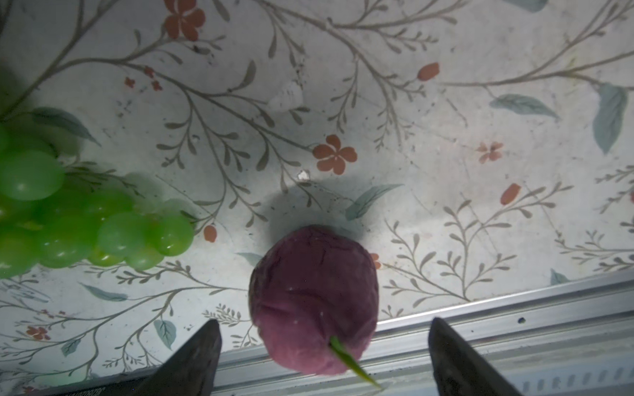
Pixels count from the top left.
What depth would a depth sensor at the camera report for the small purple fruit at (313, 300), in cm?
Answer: 8.9
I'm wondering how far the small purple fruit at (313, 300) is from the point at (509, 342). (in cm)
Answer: 17.5
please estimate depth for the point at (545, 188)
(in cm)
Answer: 11.5
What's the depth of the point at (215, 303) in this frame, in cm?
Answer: 16.4
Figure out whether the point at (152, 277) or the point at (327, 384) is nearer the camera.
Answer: point at (152, 277)
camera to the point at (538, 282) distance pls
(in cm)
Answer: 14.5
